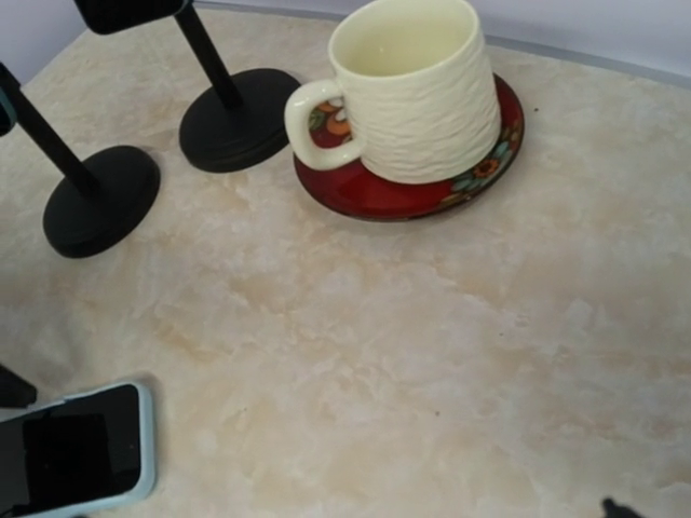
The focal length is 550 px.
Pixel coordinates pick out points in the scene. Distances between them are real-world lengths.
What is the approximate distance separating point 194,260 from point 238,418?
12.7 cm

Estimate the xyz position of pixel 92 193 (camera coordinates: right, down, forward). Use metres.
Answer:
(-0.205, -0.055, 0.431)

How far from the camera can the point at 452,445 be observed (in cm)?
26.2

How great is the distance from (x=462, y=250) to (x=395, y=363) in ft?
0.26

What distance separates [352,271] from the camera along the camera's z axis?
338 millimetres

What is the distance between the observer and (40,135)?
0.38 m

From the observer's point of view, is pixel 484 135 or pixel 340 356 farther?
pixel 484 135

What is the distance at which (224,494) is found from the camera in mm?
279

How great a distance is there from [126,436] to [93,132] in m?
0.34

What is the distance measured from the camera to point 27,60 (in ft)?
2.24

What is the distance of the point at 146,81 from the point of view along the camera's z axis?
0.55 metres

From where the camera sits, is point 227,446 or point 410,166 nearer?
point 227,446

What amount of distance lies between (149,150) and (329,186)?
204 mm

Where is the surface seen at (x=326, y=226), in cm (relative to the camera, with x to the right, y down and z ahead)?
(-0.9, -2.2, 36.5)

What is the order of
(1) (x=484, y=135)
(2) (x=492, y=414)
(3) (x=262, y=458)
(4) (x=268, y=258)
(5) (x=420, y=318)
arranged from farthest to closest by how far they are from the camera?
(4) (x=268, y=258)
(1) (x=484, y=135)
(5) (x=420, y=318)
(3) (x=262, y=458)
(2) (x=492, y=414)

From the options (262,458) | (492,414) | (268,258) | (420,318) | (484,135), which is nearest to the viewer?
(492,414)

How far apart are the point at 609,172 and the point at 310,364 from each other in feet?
0.72

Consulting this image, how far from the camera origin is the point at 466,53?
0.935 ft

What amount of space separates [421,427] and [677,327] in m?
0.14

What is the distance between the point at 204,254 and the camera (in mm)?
382

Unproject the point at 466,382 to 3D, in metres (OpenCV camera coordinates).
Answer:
(0.066, 0.064, 0.279)

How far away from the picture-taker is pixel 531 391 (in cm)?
26.6

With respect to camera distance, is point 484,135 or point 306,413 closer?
point 306,413
